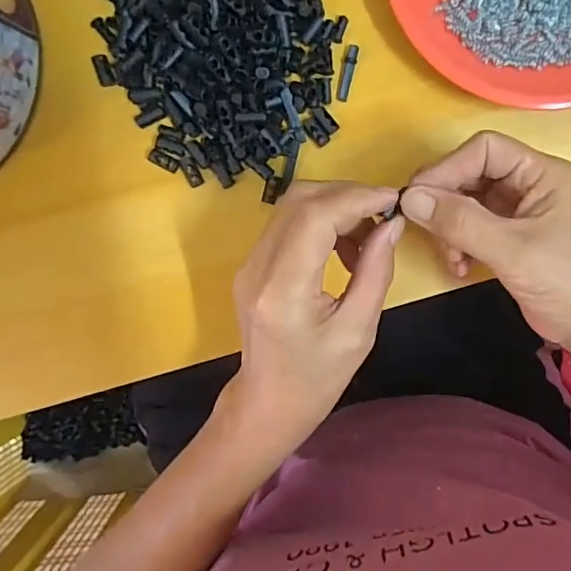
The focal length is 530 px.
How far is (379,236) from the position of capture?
0.259 metres

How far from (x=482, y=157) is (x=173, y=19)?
192 millimetres

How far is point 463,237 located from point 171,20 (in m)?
0.206

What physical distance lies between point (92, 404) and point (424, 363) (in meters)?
0.594

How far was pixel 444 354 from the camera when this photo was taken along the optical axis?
516 mm

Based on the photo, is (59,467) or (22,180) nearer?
(22,180)

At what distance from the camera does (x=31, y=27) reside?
0.329m

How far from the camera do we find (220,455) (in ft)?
0.951

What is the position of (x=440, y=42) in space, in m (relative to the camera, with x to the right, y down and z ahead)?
(0.098, -0.152, 0.302)

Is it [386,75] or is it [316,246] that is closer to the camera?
[316,246]

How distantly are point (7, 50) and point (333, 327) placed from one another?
24.2 cm

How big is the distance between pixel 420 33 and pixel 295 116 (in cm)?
9.2

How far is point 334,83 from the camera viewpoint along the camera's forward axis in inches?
12.71

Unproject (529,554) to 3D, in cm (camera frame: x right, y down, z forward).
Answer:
(10.1, 10.8, 21.3)

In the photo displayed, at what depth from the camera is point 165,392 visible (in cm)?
52.2

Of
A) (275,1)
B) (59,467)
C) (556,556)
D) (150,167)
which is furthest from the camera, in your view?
(59,467)

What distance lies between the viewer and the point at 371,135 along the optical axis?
33.7 centimetres

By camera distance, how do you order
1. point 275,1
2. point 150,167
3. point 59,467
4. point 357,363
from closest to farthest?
point 357,363 < point 275,1 < point 150,167 < point 59,467

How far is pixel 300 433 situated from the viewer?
0.276 metres

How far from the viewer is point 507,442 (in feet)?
1.242

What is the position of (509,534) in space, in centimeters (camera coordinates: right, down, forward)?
(10.0, 10.6, 22.9)

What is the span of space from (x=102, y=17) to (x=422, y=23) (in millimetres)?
197

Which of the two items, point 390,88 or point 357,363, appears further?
point 390,88
